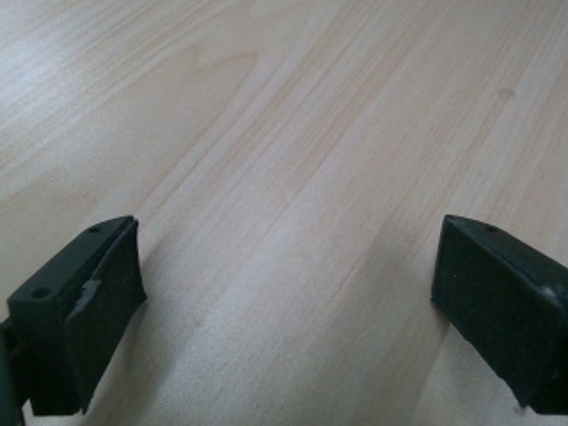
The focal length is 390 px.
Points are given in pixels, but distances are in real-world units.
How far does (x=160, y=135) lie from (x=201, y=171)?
21 mm

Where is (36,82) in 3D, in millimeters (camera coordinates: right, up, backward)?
(-93, 49, -137)

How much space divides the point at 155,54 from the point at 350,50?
3.07 inches

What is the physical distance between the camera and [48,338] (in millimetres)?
57

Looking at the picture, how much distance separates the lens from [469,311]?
8.4cm

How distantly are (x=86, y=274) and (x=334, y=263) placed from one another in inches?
2.69

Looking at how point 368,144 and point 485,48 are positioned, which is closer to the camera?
point 368,144

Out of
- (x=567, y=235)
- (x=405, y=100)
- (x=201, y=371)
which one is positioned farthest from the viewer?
(x=405, y=100)

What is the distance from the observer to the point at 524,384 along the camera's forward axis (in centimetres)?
7.2

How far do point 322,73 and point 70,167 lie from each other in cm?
9.7

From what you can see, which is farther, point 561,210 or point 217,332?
point 561,210

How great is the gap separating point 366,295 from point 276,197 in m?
0.040

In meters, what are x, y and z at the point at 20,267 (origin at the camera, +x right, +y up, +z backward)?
(-0.075, -0.016, -0.103)

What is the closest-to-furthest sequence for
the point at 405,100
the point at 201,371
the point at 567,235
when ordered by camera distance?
the point at 201,371 < the point at 567,235 < the point at 405,100

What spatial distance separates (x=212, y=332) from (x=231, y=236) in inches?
1.11

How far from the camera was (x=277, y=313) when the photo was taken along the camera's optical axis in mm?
105

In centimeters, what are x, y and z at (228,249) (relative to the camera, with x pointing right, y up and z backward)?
(-1.7, -1.1, -11.2)

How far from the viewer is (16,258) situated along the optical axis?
10.5 centimetres

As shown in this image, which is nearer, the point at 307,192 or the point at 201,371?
the point at 201,371

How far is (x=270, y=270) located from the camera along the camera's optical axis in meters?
0.110

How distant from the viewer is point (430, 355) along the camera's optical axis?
0.339ft

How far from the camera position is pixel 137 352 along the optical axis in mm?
97

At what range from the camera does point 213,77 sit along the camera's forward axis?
0.144 meters
